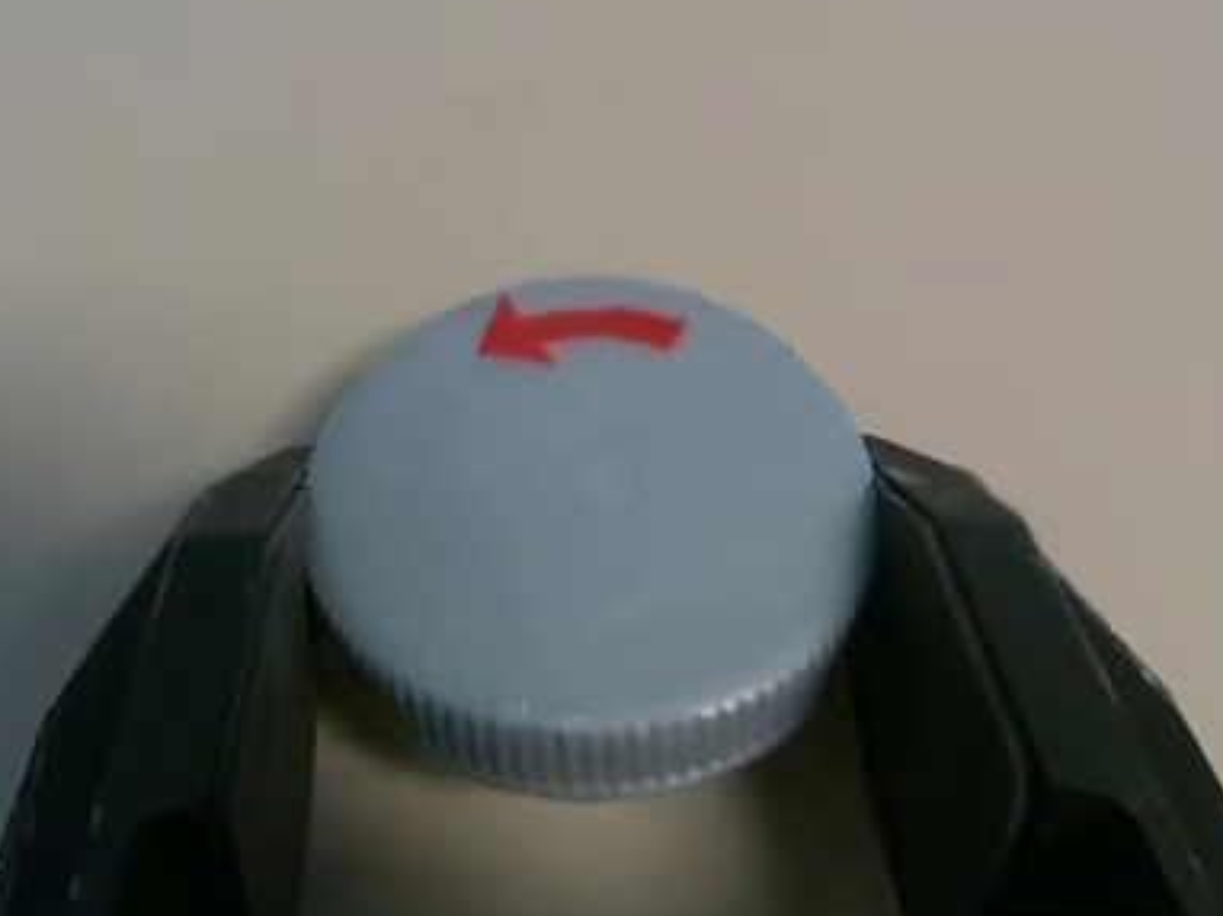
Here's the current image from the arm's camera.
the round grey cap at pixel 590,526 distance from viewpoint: 0.11 meters
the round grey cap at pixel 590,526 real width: 0.05 meters
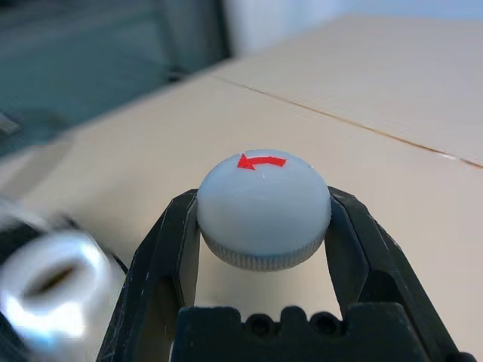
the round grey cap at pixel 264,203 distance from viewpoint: 0.11 meters
